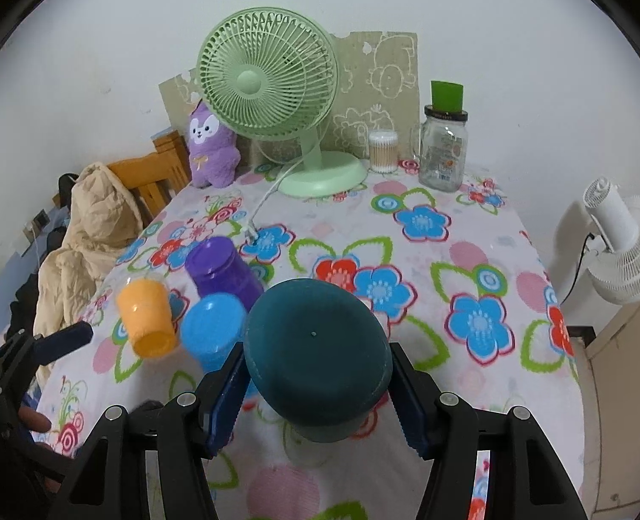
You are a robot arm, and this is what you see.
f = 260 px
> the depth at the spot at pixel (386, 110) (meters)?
0.457
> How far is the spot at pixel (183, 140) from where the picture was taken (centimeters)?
56.9
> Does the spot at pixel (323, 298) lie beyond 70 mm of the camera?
Yes.
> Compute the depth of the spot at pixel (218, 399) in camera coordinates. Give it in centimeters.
7.1
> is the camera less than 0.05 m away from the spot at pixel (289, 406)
No.
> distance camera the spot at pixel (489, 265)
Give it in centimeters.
27.3
